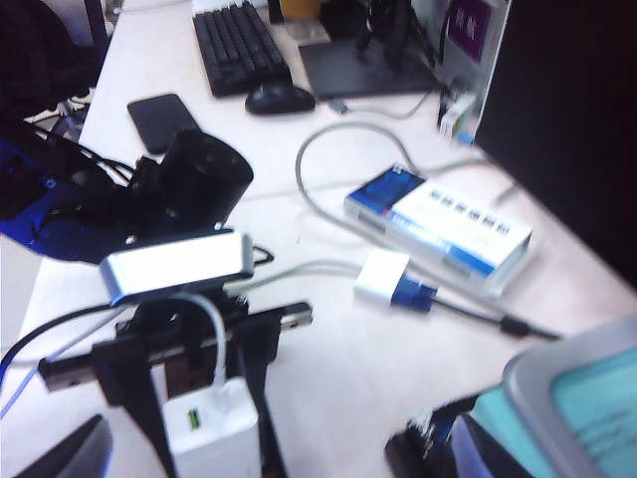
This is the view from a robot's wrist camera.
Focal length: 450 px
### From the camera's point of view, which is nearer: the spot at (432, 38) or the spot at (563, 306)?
the spot at (563, 306)

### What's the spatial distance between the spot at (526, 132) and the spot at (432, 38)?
approx. 59.0 cm

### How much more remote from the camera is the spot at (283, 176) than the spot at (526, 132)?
approx. 34.1 cm

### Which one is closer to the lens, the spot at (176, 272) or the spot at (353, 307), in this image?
the spot at (176, 272)

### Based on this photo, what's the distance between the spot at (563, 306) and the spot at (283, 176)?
approx. 36.4 cm

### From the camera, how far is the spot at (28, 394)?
approx. 38.7 cm

